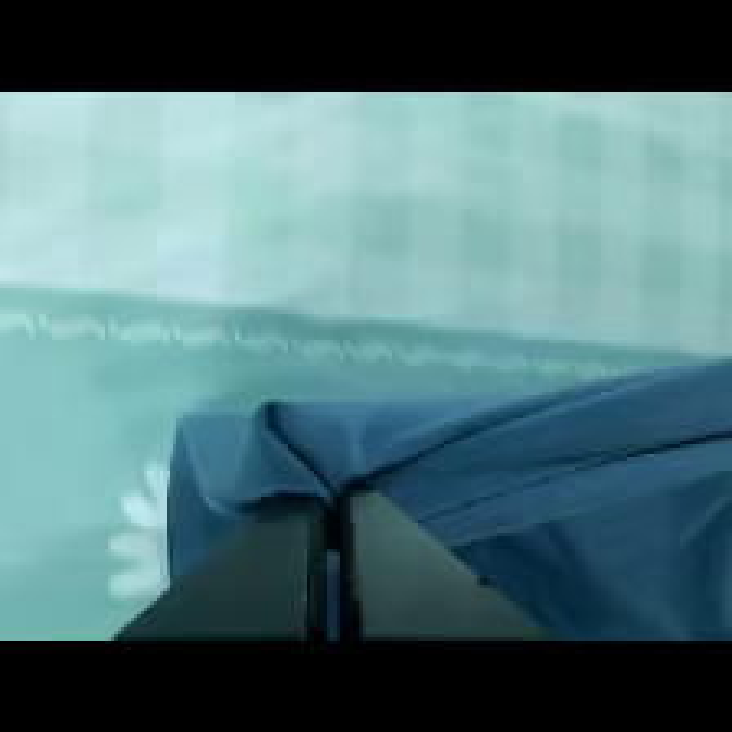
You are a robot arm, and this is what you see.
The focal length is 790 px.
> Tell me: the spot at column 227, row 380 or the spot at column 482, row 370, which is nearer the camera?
the spot at column 227, row 380
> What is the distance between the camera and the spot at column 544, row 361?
around 515 mm
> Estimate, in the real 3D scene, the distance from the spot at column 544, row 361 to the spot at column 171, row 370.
around 244 mm
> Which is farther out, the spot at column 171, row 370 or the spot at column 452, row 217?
the spot at column 452, row 217
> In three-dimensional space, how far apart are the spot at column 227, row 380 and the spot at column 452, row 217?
around 179 mm
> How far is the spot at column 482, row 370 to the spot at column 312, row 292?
around 123 mm
